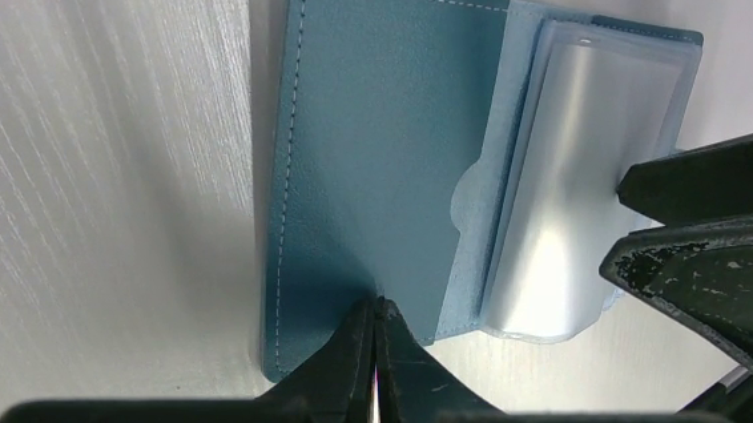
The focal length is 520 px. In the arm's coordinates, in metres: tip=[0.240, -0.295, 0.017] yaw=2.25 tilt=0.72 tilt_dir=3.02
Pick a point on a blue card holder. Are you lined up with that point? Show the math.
Blue card holder: pixel (378, 165)
Spot straight below the gripper: (369, 308)
Gap right in the image ≈ 0.001 m
Gap up in the image ≈ 0.043 m
Image right, in the arm's axes = (cos(yaw), sin(yaw)) = (cos(2.25), sin(2.25)) = (-0.628, 0.778)
Image up, in the arm's axes = (-sin(yaw), cos(yaw)) = (-0.778, -0.628)
Move = gap right × image right + gap up × image up = 0.001 × (-0.628, 0.778) + 0.043 × (-0.778, -0.628) = (-0.034, -0.026) m
New position = tip + move = (0.240, -0.295) + (-0.034, -0.026) = (0.206, -0.321) m
Length of the move = √((-0.034)² + (-0.026)²) = 0.043 m
Lined up (within 0.02 m)? 0.043 ≥ 0.02, so no
